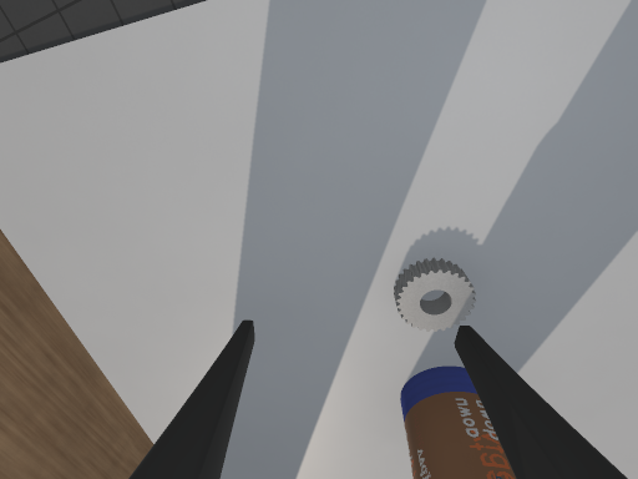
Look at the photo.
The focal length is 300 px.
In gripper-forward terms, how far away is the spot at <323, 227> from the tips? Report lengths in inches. 0.8 in
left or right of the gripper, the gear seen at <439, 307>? Right
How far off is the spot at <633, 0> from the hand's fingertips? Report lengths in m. 0.139 m
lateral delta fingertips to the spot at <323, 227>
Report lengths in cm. Left 1.4 cm
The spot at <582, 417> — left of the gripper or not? Nope
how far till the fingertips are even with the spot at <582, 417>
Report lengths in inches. 0.3 in
